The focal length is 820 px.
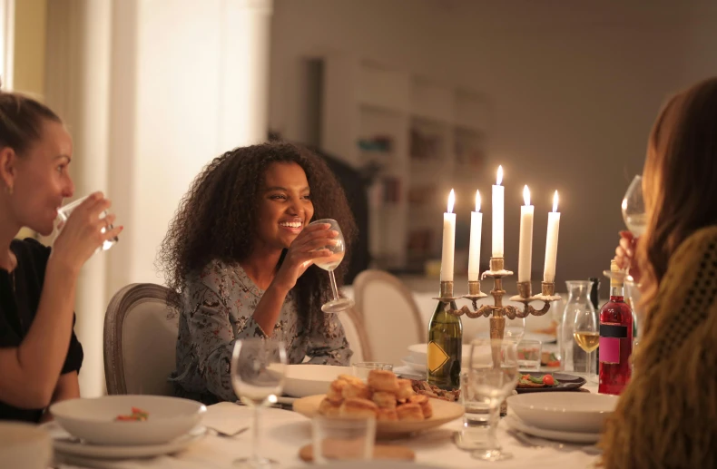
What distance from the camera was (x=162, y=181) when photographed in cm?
438

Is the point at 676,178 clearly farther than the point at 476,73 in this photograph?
No

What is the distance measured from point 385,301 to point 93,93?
1.92 m

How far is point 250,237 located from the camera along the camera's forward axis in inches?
84.3

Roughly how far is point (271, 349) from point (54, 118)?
78cm

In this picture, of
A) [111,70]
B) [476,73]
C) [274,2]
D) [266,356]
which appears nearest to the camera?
[266,356]

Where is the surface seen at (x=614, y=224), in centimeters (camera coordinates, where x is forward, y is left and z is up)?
(927, -289, 11)

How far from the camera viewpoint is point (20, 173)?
1.56m

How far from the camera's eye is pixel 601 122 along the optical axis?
924 cm

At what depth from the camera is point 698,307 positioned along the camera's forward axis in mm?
1054

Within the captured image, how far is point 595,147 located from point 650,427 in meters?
8.63

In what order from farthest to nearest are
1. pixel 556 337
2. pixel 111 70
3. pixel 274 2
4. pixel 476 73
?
pixel 476 73
pixel 274 2
pixel 111 70
pixel 556 337

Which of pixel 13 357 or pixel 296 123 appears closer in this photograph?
pixel 13 357

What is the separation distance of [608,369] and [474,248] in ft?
1.28

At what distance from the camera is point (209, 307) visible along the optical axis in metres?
1.90

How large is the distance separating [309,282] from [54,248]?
90 cm

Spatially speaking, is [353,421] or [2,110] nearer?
[353,421]

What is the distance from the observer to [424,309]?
15.4 feet

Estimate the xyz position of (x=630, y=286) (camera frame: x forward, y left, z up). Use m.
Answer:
(2.14, -0.71, -0.13)

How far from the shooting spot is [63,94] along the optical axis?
13.2 ft

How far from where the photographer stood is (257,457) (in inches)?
43.9

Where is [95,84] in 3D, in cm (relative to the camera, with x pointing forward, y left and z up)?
(407, 130, 74)

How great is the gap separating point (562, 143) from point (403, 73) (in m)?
2.56
